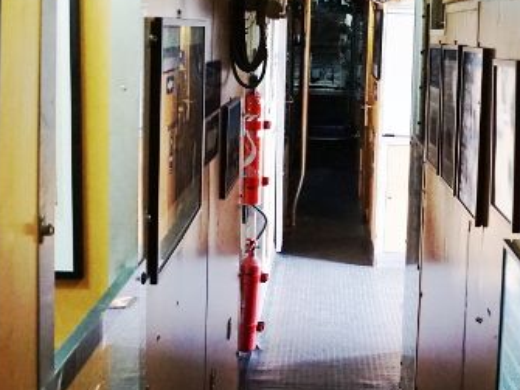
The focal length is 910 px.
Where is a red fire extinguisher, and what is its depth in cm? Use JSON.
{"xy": [252, 148], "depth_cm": 376.2}
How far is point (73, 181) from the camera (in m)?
1.716
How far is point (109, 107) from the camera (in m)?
1.714
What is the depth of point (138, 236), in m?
1.718
